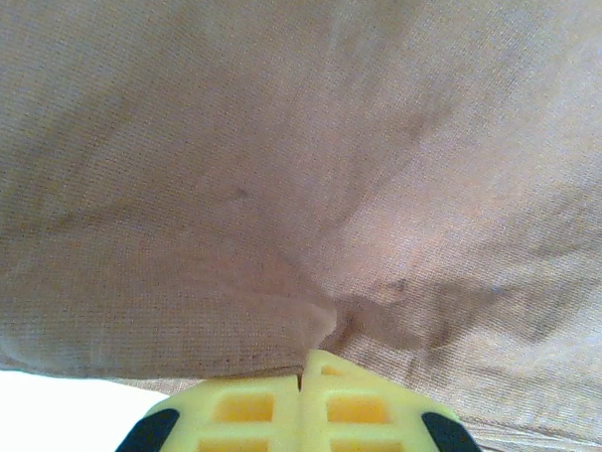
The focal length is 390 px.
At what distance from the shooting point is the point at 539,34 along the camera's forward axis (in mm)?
99

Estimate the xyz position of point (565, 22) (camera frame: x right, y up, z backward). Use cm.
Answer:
(6.7, 5.2, -9.9)

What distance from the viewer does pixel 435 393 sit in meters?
0.116

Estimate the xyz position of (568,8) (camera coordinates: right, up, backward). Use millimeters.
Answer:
(68, 55, -98)

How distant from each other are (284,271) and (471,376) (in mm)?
68

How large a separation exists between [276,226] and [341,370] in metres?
0.040

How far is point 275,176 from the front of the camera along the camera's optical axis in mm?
99

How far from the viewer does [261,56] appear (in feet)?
0.299

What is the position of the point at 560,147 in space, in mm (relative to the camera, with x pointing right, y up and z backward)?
(74, 22, -110)

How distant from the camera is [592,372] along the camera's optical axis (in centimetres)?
13.1

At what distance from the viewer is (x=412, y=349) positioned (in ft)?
0.380

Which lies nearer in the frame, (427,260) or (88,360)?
(88,360)

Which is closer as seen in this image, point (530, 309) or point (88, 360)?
point (88, 360)

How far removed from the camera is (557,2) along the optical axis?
9.7 cm

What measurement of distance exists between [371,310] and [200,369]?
0.181 feet

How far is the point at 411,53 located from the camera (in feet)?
0.314

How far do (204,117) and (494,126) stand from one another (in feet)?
0.250

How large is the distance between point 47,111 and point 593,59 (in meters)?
0.138

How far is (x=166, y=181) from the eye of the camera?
95mm

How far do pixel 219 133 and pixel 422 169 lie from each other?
0.054m
